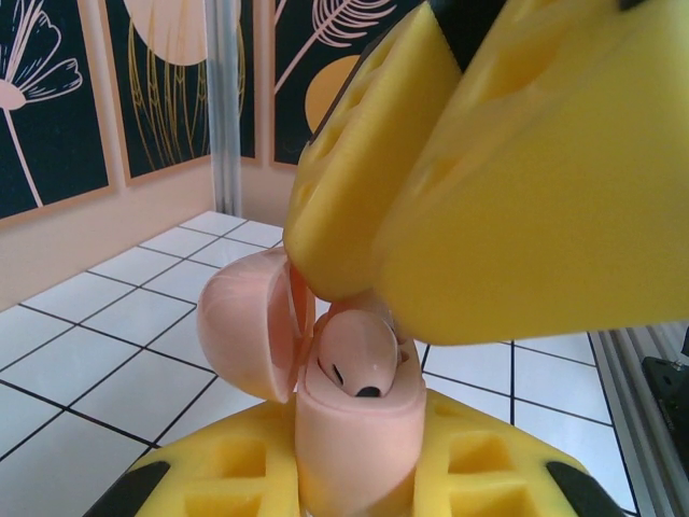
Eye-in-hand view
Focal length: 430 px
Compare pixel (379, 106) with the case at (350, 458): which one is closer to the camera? The nearer one is the case at (350, 458).
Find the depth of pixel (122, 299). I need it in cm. It's roughly 56.2 cm from the lens.
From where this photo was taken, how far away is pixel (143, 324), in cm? Around 51.9 cm.
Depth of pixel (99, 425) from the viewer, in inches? I'd say 15.0 in.
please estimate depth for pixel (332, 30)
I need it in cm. The depth is 71.6 cm.
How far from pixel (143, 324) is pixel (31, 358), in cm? About 11.5 cm, straight-line.
